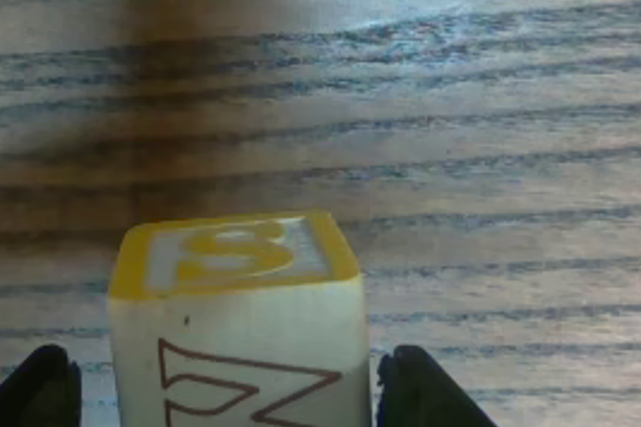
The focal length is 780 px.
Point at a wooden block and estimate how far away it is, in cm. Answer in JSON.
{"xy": [236, 365], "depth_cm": 8.3}
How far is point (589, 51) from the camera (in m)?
0.112
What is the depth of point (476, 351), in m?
0.119
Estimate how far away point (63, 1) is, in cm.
11.2
